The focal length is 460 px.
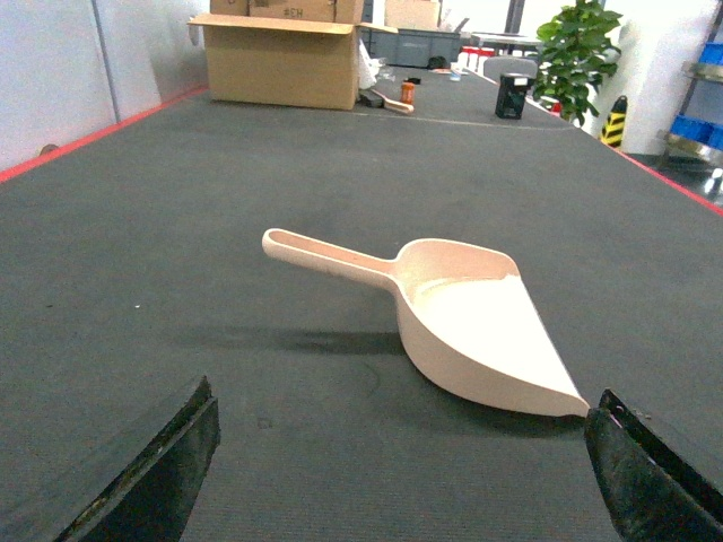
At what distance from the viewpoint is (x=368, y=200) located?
79.8 cm

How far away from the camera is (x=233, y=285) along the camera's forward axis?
0.519m

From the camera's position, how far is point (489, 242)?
2.191 ft

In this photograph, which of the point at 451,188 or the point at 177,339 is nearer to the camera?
the point at 177,339

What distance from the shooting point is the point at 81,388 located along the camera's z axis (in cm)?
36.5

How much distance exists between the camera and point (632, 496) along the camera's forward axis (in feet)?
0.279

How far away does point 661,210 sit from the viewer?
0.818 meters

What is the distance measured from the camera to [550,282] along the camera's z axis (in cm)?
56.3

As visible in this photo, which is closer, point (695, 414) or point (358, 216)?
point (695, 414)

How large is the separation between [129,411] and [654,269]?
0.639 meters

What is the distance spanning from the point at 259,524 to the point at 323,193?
2.051ft

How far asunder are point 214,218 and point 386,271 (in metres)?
0.377

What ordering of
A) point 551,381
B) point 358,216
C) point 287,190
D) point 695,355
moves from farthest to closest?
point 287,190, point 358,216, point 695,355, point 551,381

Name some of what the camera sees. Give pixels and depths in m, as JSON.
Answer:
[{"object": "beige scoop", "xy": [475, 328], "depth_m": 0.457}]

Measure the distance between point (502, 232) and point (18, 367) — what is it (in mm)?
616

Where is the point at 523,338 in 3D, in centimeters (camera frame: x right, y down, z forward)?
(15.1, 6.0, 45.1)

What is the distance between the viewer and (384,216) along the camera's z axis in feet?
2.423

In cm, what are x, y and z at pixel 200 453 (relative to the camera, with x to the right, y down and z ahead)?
(-3.5, 3.6, 9.2)
